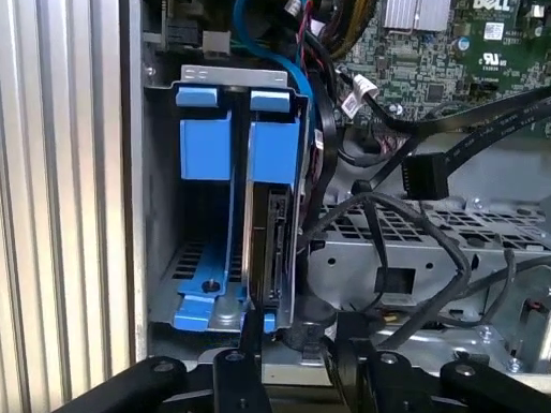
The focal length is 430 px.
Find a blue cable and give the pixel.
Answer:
(295, 71)

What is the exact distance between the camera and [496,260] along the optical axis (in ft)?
0.854

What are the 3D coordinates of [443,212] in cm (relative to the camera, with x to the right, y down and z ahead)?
(13.2, 0.5, 33.6)

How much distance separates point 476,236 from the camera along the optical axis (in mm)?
285

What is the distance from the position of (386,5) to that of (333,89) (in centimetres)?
9.6

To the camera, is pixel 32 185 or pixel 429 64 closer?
pixel 429 64

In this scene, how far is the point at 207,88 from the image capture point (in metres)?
0.175

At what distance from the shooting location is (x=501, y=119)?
6.09 inches

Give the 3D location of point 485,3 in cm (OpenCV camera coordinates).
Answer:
(14.7, -14.2, 29.4)

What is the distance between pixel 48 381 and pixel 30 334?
0.051 m

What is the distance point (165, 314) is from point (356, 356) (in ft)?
0.387

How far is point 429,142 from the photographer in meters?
0.325

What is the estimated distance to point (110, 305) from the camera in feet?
1.216

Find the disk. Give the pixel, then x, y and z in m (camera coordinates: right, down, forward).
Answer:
[271,245], at (-0.002, 0.018, 0.200)

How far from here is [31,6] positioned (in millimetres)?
303

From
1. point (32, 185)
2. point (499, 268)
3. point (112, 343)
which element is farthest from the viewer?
point (112, 343)

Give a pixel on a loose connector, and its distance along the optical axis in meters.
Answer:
(421, 177), 0.128 meters

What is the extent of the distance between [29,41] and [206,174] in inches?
9.01

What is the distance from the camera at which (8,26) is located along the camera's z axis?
0.305 meters

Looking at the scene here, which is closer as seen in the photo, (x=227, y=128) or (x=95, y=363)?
(x=227, y=128)
